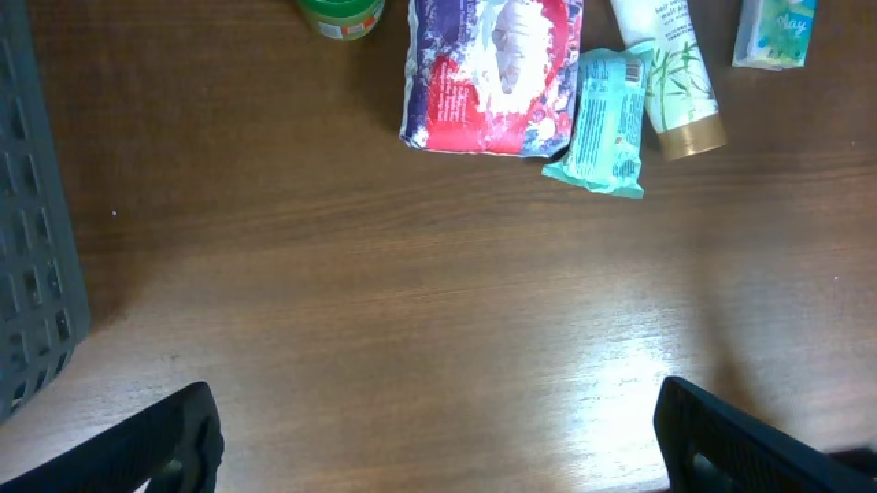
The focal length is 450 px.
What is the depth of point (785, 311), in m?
0.452
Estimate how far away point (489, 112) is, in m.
0.316
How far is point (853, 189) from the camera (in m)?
0.438
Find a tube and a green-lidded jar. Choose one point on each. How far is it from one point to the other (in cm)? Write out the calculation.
Tube: at (672, 29), depth ≈ 34.7 cm
Green-lidded jar: at (343, 19), depth ≈ 29.5 cm
Offset in the image plane ≈ 24.8 cm
Depth offset = 34.7 − 29.5 = 5.2 cm
Total distance = √(offset in the image plane² + depth offset²) = √(24.8² + 5.2²) = 25.3 cm
